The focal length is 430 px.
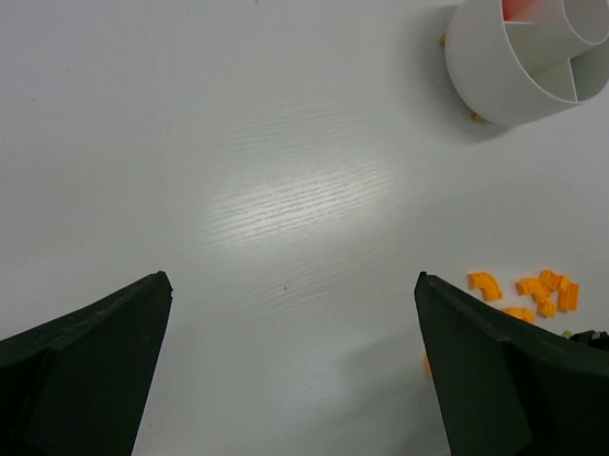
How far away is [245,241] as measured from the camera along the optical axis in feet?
1.170

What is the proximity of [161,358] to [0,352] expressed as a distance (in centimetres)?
25.7

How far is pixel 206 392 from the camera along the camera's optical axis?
33.2cm

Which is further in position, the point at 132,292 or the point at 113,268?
the point at 113,268

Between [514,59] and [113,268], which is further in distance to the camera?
[514,59]

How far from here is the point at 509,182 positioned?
1.538 feet

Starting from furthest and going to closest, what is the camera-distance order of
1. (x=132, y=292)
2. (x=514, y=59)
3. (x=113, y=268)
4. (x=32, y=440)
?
(x=514, y=59) → (x=113, y=268) → (x=132, y=292) → (x=32, y=440)

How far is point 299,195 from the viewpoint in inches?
14.89

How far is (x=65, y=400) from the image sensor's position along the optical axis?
0.286ft

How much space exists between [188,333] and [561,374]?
303mm

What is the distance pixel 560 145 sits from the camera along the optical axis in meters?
0.504

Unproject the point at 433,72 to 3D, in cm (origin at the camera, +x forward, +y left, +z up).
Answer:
(44.6, -13.5, 16.2)

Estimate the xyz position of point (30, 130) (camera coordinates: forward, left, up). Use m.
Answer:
(0.310, 0.197, 0.070)

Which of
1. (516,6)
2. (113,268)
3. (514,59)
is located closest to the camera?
(113,268)

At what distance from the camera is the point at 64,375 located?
0.285 ft

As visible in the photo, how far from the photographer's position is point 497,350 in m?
0.086

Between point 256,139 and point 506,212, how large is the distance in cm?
28.3

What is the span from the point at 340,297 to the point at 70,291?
21.3 cm

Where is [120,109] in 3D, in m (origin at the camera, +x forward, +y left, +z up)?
(0.333, 0.142, 0.092)

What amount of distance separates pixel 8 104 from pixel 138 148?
0.091 metres

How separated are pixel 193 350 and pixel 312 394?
0.353 feet

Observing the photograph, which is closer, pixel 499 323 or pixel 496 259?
pixel 499 323

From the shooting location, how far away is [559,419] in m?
0.065
